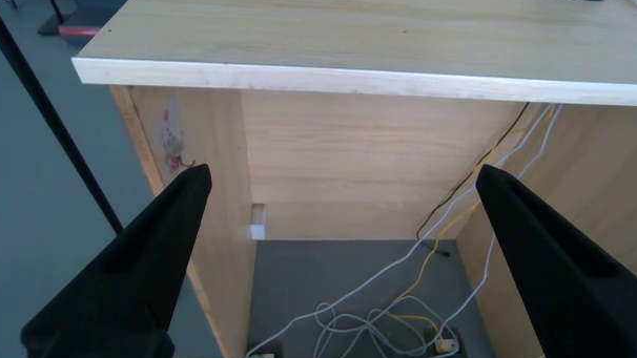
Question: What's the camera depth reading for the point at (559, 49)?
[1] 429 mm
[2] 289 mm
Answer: 2

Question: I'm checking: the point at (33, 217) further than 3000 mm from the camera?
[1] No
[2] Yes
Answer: 1

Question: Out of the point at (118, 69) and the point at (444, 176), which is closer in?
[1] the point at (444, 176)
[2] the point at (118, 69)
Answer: 2

